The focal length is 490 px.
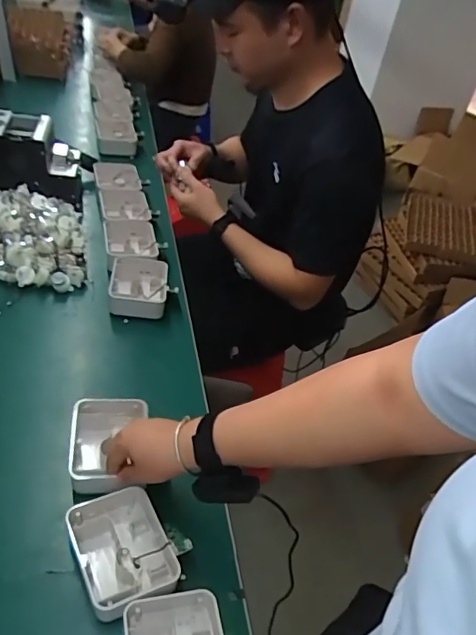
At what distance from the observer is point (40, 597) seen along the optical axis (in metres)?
0.491

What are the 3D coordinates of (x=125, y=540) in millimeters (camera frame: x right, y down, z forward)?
(-138, 273, 566)

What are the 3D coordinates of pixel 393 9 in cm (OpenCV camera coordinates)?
(68.8, -135.9, 246.5)

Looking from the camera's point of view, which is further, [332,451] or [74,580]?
[74,580]

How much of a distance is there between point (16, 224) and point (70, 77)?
88.7 centimetres

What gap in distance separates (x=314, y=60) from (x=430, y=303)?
122.2 cm

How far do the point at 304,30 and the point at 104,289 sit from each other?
20.03 inches

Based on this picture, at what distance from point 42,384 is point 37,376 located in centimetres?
1.5

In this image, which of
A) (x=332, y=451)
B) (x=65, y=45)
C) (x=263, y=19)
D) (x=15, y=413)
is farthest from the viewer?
(x=65, y=45)

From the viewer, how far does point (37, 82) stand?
152.4 centimetres

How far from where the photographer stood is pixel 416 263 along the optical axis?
1909 millimetres

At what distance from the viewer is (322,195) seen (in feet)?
2.837

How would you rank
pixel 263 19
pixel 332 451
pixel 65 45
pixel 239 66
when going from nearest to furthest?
pixel 332 451 < pixel 263 19 < pixel 239 66 < pixel 65 45

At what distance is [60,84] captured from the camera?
1.570 metres

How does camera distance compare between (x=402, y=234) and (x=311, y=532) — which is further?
(x=402, y=234)

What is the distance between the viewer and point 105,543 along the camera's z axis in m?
0.552

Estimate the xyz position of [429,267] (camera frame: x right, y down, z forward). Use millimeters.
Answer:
(695, -172, 1886)

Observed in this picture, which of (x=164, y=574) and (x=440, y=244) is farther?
(x=440, y=244)

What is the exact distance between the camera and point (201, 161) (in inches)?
41.43

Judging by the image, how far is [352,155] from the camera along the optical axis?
2.801 ft

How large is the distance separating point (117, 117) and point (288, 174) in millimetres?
706

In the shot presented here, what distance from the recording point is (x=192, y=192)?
983 millimetres

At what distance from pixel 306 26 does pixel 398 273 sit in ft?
4.283
